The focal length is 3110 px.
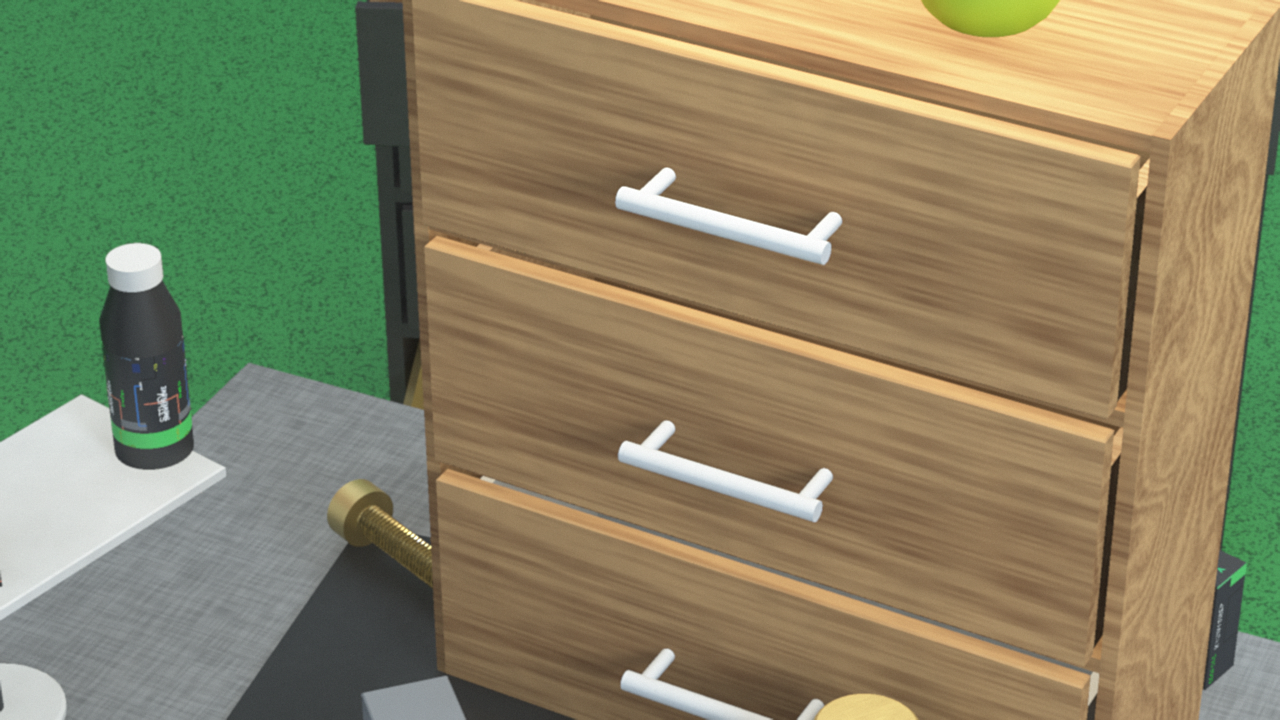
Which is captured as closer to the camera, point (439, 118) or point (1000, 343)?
point (1000, 343)

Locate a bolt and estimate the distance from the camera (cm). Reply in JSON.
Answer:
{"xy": [377, 525], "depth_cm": 188.7}

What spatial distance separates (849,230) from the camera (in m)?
1.492

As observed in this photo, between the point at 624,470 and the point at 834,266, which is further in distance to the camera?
the point at 624,470

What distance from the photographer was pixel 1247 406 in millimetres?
3218

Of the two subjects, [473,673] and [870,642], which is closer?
[870,642]

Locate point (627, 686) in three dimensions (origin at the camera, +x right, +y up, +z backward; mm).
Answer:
(-7, -176, -1672)

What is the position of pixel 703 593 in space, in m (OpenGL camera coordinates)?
(0.034, -0.125, -1.659)

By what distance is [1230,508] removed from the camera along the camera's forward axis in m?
3.069

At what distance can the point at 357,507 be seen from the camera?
189.3cm

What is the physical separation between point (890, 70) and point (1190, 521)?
12.72 inches

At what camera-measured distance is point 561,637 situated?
1730 millimetres

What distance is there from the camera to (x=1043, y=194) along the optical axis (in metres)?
1.427

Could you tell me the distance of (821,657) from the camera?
164.0 centimetres

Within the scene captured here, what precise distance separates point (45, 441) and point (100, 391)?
1475mm

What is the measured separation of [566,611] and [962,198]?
392 millimetres

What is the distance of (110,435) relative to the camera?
1798mm

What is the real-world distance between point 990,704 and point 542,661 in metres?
0.278
